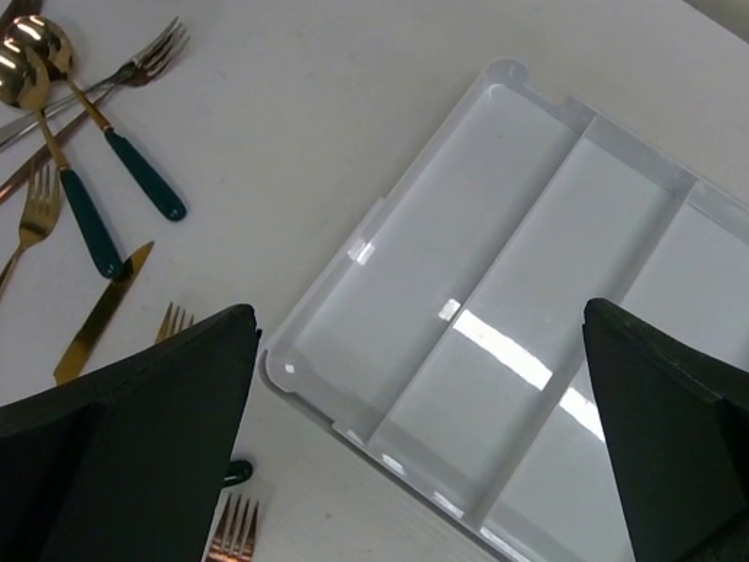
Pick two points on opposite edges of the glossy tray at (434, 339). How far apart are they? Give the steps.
Physical span: about 27.1 cm
Opposite edges: (426, 498), (668, 158)
Apparent span = sqrt((668 - 426)^2 + (498 - 158)^2) = 417 px
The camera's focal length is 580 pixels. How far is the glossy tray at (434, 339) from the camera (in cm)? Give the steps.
Depth = focal length * physical span / apparent span = 580 * 27.1 / 417 = 37.7 cm
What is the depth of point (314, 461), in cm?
36.2
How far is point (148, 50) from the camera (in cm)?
42.1
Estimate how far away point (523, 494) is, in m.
0.357
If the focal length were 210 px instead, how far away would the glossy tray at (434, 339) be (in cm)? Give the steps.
Depth = focal length * physical span / apparent span = 210 * 27.1 / 417 = 13.6 cm
